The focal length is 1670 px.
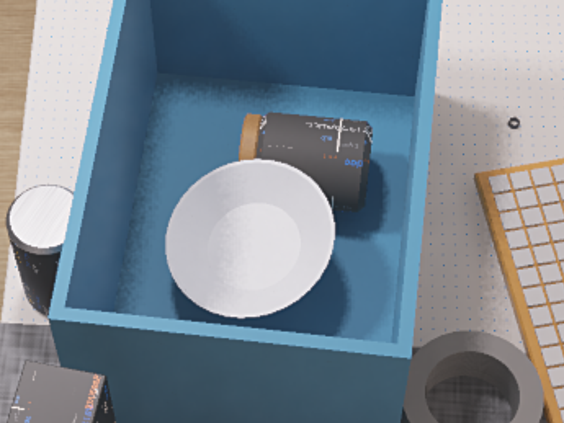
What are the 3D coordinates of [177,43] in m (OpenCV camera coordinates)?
(-0.095, -0.153, 1.519)

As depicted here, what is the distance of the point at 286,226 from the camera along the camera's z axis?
4.661 ft

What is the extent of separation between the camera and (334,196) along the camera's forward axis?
143.8 cm

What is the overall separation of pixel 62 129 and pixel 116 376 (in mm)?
345

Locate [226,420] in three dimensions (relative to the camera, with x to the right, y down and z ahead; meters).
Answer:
(-0.044, 0.165, 1.313)

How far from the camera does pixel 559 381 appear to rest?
4.566 feet

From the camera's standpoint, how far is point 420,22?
1453mm

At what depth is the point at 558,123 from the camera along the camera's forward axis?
154.0 cm

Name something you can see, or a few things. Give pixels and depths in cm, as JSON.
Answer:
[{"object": "plate", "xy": [249, 237], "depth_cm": 142.3}]

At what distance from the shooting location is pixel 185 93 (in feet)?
5.090

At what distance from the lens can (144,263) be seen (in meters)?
1.461

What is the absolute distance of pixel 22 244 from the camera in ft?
4.383
